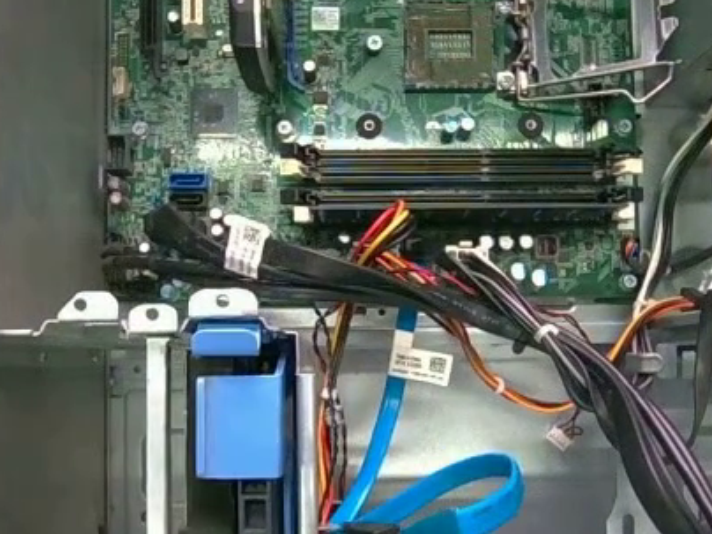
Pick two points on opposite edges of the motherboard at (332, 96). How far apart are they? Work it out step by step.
Physical span ≈ 24.3 cm
Opposite edges: (110, 91), (637, 105)
Span in the image = √((637 - 110)² + (105 - 91)²) = 527 px
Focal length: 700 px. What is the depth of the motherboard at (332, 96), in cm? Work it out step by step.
Depth = focal length · physical span / span in the image = 700 · 24.3 / 527 = 32.3 cm
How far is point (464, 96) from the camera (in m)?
0.33
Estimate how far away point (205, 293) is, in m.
0.18
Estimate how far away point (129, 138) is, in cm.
31.7
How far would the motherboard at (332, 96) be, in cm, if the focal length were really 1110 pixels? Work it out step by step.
Depth = focal length · physical span / span in the image = 1110 · 24.3 / 527 = 51.2 cm
